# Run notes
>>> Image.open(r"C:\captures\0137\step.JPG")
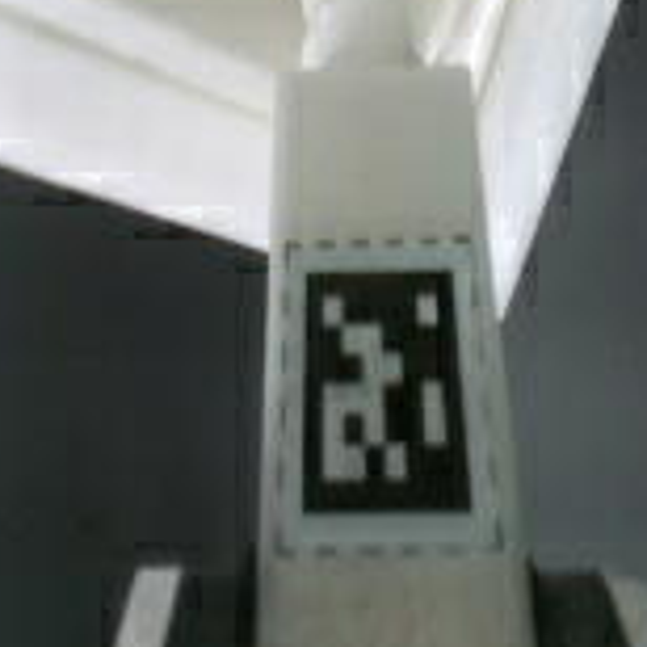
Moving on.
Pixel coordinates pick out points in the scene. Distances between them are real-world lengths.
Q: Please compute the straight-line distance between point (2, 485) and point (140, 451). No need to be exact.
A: 5 cm
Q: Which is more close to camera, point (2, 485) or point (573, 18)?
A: point (573, 18)
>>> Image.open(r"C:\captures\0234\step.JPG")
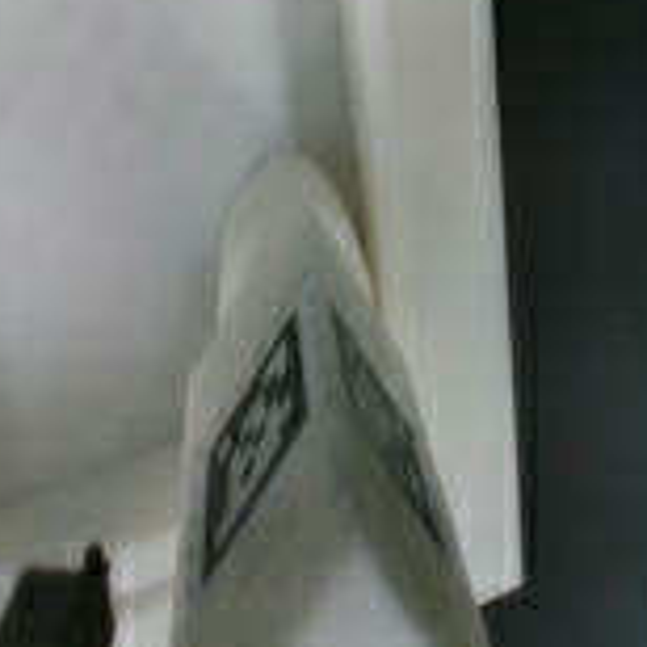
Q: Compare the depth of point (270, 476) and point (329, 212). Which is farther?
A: point (329, 212)
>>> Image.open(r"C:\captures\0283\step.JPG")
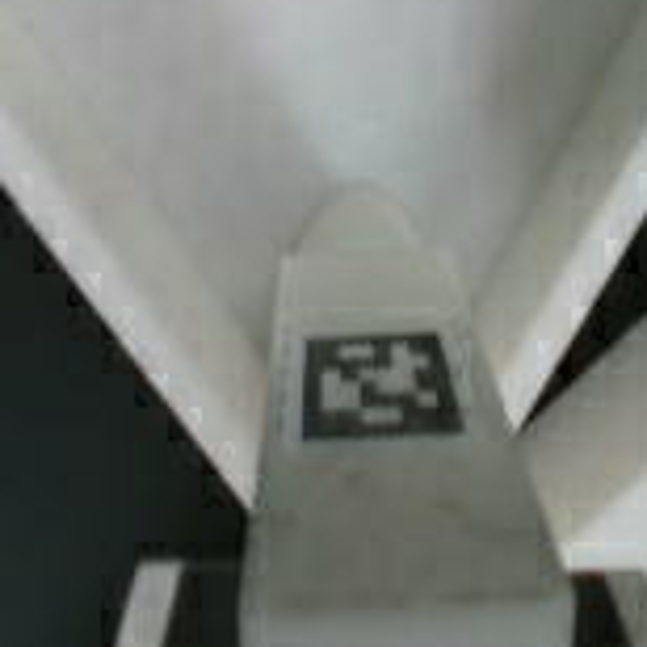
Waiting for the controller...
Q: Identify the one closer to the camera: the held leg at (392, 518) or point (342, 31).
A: the held leg at (392, 518)
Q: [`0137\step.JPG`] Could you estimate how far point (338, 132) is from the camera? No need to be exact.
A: 9 cm
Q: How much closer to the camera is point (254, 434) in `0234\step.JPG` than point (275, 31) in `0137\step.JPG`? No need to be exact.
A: 5 cm
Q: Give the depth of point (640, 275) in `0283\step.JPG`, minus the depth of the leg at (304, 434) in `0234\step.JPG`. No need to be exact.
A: 6 cm
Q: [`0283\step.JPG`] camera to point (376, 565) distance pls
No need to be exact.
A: 6 cm
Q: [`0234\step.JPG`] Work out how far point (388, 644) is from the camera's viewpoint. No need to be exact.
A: 7 cm
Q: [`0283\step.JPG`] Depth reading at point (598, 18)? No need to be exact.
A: 13 cm
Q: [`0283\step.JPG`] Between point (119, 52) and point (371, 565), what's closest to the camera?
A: point (371, 565)
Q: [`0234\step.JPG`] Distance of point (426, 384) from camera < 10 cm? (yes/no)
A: no
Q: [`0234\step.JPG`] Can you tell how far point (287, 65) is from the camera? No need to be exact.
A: 16 cm
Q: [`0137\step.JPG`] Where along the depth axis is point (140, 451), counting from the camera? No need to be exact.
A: 23 cm
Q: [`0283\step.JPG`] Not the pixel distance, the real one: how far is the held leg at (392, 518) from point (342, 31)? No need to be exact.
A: 8 cm
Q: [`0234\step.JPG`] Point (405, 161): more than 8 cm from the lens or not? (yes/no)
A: yes
